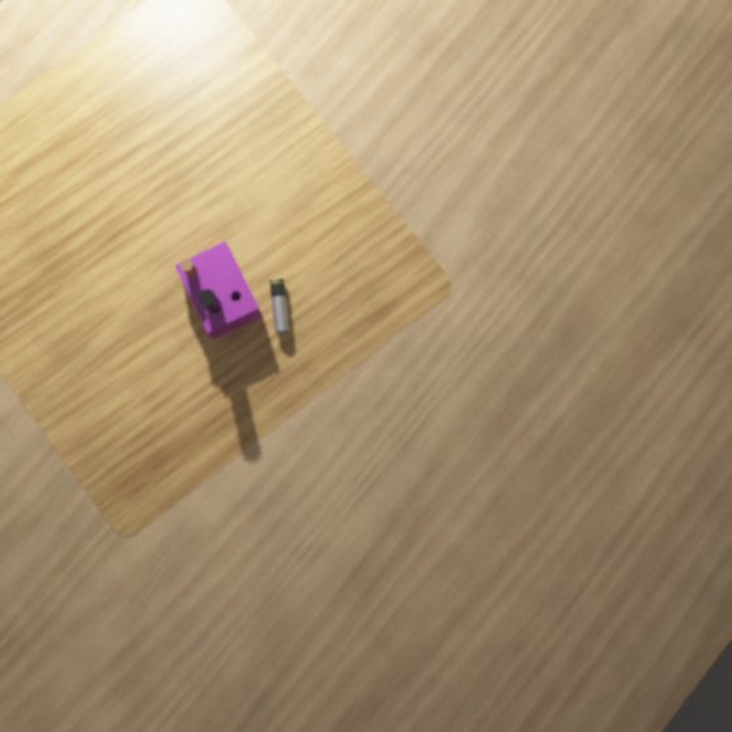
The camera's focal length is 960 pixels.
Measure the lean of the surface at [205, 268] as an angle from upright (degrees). 90
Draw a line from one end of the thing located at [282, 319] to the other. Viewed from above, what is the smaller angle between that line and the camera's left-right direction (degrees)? 83
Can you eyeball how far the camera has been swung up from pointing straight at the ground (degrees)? 9
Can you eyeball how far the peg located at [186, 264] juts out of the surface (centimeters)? 2.5
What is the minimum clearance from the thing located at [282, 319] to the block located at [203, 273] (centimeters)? 1.0
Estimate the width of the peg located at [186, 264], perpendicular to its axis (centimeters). 1.1
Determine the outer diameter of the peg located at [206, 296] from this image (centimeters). 1.4
